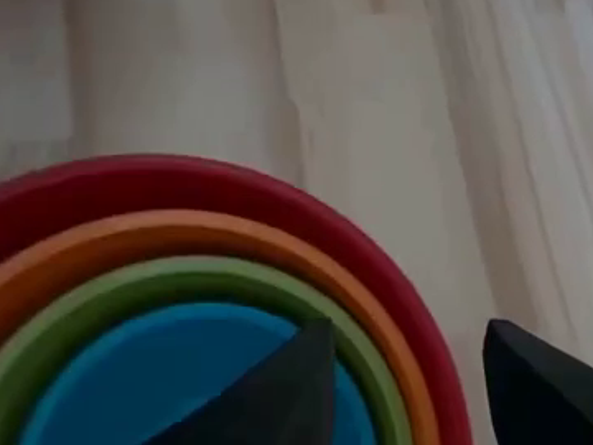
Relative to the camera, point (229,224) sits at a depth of 23.3 centimetres.
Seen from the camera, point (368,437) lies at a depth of 22.6 centimetres.
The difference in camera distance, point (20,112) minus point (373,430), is 12.7 centimetres.
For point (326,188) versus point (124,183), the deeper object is point (326,188).
